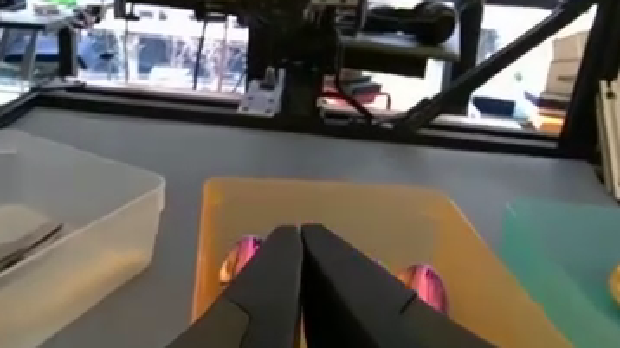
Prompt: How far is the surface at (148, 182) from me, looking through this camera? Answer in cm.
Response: About 41.5 centimeters.

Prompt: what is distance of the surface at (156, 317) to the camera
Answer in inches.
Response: About 14.4 inches.

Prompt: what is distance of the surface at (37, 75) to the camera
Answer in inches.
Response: About 106.7 inches.

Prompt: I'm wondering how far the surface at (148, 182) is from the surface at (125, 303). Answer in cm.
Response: About 9.2 centimeters.

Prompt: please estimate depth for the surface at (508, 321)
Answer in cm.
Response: About 34.2 centimeters.

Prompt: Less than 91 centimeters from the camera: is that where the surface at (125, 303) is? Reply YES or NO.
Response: YES.

